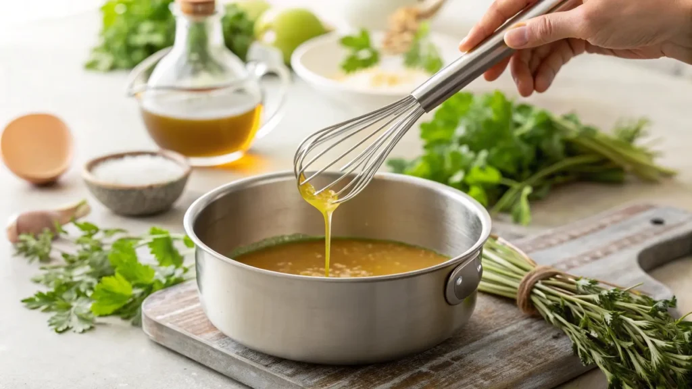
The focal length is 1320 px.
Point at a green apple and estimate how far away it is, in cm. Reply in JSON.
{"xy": [287, 29], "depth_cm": 130.2}
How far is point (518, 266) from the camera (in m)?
0.866
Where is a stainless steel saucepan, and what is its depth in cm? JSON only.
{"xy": [338, 300], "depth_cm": 76.2}
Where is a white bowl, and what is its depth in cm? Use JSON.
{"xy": [328, 62], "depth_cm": 122.9}
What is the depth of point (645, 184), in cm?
107.4
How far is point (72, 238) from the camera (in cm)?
95.7
